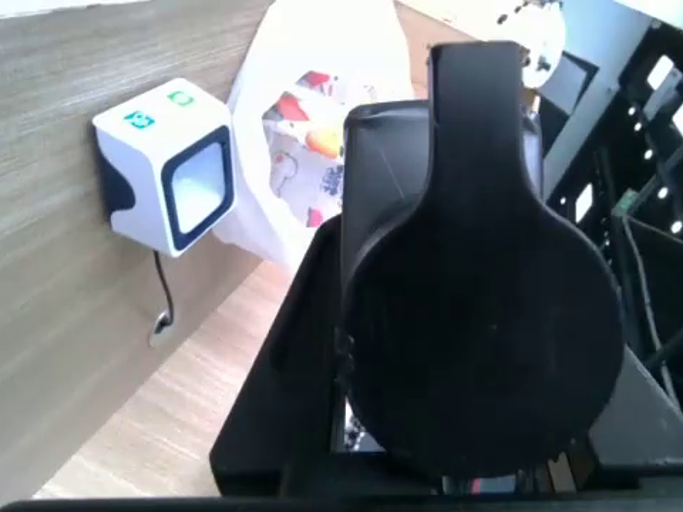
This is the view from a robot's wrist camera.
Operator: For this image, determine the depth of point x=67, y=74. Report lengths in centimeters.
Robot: Point x=67, y=74 sits about 30.2 cm away.
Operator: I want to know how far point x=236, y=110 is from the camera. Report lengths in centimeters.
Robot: It's about 43.2 cm away.
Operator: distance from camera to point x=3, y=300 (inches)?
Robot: I'd estimate 13.9 in.
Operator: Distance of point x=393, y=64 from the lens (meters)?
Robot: Somewhere near 0.519 m.
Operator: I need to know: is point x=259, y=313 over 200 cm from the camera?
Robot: No.
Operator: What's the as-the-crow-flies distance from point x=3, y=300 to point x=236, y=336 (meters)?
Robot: Close to 0.380 m.
